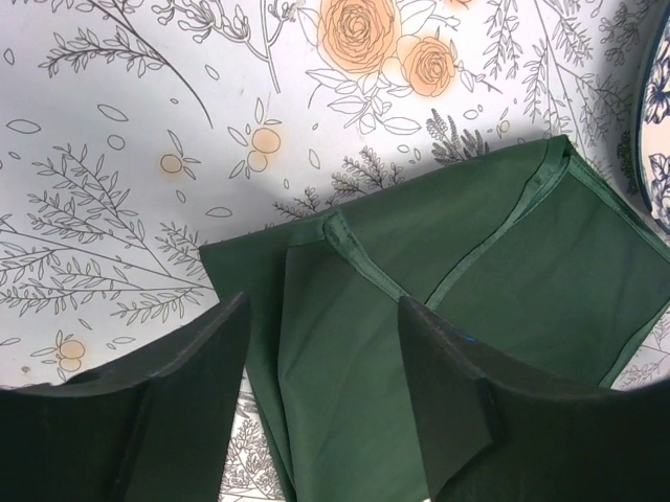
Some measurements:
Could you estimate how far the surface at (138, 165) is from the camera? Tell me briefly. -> 0.171 m, roughly.
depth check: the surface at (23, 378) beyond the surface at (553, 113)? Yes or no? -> No
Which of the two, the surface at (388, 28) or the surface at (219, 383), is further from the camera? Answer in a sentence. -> The surface at (388, 28) is the farther one.
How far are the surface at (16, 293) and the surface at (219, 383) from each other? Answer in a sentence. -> I'd say 0.123 m.
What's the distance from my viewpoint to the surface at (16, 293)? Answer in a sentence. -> The depth is 0.172 m.
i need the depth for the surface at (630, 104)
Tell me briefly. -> Looks like 0.245 m.
